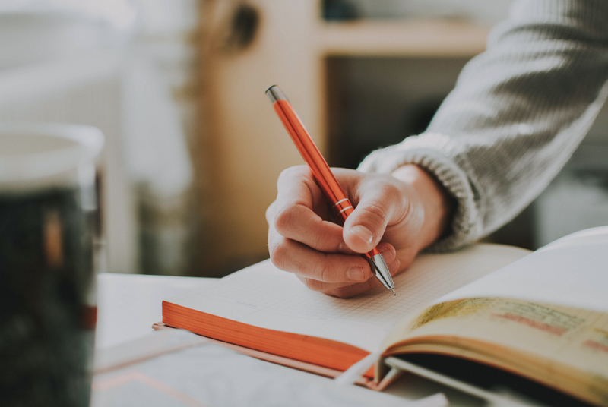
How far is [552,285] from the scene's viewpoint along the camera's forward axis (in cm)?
33

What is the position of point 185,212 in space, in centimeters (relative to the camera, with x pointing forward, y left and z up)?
(149, 35, -3)

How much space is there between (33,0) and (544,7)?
1.05m

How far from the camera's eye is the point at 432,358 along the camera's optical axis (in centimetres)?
29

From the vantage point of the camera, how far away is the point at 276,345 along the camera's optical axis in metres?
0.33

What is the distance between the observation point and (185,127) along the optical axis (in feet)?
4.86

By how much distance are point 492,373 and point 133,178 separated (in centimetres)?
122

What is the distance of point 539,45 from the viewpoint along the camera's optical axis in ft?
2.10

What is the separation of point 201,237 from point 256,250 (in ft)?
0.63

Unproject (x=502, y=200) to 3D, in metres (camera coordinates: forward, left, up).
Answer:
(0.59, -0.23, 0.00)

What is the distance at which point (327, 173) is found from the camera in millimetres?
423

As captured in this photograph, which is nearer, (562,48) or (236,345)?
(236,345)

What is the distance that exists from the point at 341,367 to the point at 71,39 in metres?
1.20

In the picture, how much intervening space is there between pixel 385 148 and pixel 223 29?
1139mm

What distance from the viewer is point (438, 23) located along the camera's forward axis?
4.49 ft

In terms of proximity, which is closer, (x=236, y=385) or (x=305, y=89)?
(x=236, y=385)

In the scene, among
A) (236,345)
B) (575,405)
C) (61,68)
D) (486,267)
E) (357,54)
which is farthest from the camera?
(357,54)

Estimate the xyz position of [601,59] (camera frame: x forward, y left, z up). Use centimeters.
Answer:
(64, -38, 18)

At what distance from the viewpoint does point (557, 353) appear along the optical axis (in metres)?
0.25

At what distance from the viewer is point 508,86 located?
0.63 m

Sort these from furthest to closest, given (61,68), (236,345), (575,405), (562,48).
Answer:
1. (61,68)
2. (562,48)
3. (236,345)
4. (575,405)

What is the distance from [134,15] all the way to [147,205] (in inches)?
19.9

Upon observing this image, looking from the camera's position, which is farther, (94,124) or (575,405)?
(94,124)
